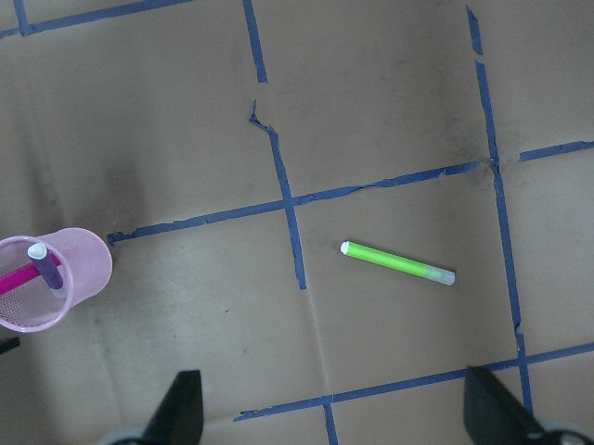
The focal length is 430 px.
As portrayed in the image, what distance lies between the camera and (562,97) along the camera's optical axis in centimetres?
47.7

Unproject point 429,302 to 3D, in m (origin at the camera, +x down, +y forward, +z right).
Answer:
(0.097, 0.499, 0.147)

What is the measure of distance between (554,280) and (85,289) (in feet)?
1.68

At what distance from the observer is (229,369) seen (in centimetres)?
50.3

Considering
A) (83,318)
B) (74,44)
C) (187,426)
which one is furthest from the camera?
(83,318)

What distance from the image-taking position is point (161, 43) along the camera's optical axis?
1.523 ft

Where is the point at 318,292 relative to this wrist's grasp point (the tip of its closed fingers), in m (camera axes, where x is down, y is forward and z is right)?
(0.024, 0.336, 0.008)

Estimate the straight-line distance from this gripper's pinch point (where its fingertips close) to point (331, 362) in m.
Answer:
0.36

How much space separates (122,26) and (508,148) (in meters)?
0.45

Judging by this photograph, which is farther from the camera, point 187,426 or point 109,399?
point 109,399

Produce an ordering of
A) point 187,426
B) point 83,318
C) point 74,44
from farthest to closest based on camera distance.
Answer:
point 83,318 → point 74,44 → point 187,426

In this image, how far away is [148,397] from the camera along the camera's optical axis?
1.655 feet

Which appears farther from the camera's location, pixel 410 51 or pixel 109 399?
pixel 109 399

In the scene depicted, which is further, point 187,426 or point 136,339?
point 136,339

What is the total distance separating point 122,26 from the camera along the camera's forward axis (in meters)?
0.46

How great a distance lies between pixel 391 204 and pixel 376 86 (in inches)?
5.18

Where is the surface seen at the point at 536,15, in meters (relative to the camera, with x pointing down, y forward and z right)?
(-0.224, 0.468, 0.257)

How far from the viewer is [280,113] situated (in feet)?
1.55

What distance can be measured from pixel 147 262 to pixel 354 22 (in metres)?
0.35

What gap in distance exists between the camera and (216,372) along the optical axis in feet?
1.65

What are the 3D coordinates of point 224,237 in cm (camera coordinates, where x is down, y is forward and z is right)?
(2.1, 48.7, -8.9)

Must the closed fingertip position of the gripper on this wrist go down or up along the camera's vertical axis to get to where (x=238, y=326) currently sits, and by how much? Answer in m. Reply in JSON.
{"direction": "down", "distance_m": 0.065}

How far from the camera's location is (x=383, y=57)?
0.47 meters

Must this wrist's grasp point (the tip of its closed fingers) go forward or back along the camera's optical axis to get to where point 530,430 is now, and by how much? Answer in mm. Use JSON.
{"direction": "back", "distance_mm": 50}

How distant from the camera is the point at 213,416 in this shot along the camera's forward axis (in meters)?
0.51

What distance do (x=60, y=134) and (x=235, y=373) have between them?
33.4cm

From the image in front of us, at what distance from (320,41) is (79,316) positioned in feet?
1.36
